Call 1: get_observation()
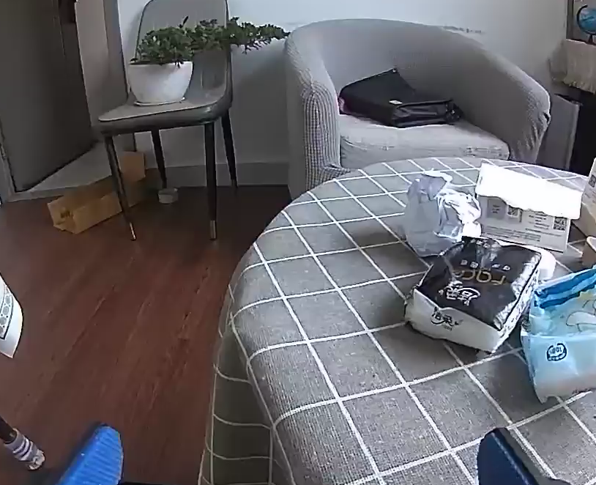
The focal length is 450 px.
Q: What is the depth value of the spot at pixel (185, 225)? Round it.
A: Approx. 1.55m
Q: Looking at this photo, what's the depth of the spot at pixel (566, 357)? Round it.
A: Approx. 0.16m
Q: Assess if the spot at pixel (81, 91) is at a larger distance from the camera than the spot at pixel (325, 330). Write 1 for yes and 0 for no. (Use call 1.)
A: 1
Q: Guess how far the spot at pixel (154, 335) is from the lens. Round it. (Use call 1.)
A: Approx. 1.03m
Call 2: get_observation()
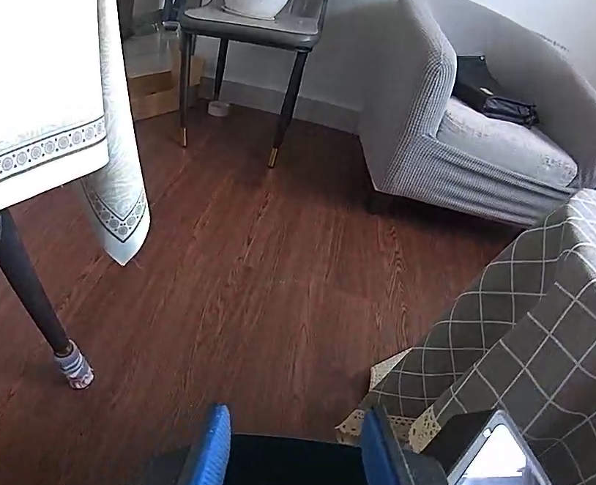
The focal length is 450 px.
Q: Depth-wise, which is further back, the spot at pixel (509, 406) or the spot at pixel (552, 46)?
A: The spot at pixel (552, 46)
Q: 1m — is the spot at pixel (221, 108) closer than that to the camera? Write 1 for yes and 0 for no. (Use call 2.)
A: 0
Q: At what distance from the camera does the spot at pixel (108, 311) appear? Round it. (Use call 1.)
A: Approx. 1.13m
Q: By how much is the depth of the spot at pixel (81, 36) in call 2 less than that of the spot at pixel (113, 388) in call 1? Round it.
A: 0.55m
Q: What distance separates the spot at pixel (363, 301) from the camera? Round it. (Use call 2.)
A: Approx. 1.00m
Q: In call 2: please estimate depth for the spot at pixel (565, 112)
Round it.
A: Approx. 1.21m
